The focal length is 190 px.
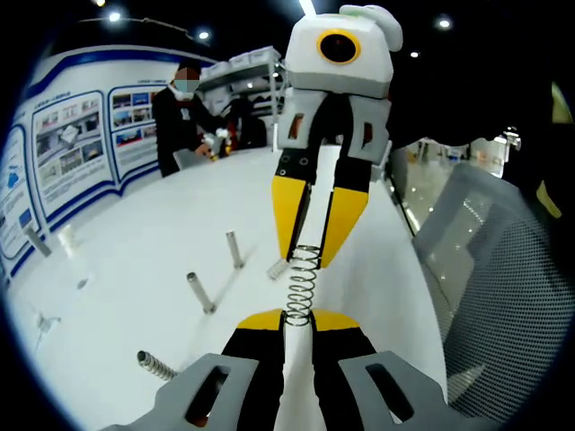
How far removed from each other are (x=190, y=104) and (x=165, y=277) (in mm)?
1373

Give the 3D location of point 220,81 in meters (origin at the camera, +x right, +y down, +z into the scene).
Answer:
(-1.004, -1.948, 2.011)

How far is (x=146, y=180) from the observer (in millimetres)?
1779

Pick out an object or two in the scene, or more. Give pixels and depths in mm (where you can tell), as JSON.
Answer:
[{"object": "short spring", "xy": [277, 268], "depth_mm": 244}, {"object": "mesh chair", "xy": [503, 270]}]

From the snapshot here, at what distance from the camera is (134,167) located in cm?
156.1

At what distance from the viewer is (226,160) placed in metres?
1.178

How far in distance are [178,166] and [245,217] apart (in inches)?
43.42

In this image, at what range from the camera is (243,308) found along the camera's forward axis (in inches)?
7.77

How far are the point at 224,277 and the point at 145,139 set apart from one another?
7.867 ft

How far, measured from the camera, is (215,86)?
2.215m

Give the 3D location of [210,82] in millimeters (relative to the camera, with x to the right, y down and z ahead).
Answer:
(-1127, -1909, 1947)

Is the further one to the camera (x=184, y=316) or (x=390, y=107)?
(x=184, y=316)

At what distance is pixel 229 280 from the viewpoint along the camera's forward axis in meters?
0.239

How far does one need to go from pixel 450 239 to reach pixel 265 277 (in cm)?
28.1

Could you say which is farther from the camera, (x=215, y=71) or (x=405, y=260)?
(x=215, y=71)

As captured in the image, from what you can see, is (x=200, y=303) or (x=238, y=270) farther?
(x=238, y=270)

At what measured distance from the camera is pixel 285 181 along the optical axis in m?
0.109

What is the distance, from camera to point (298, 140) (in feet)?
0.381
